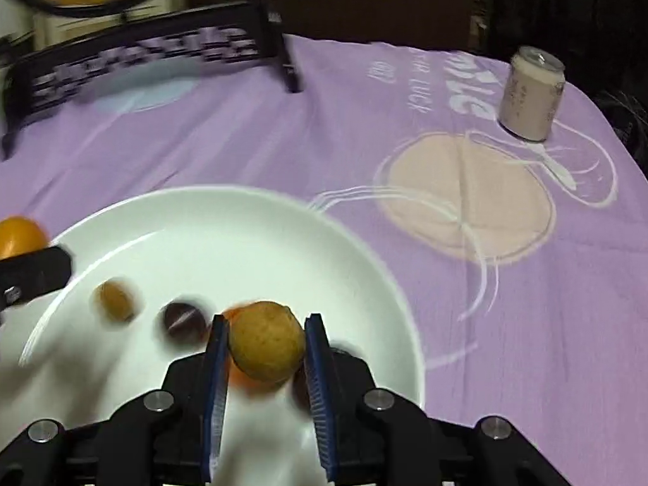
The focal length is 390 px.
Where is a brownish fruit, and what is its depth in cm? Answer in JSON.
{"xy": [266, 334], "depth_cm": 11.2}
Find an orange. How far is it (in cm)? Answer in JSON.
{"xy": [13, 236], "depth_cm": 13.8}
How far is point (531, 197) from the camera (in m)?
0.281
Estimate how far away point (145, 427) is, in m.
0.068
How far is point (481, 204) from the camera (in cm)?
28.2
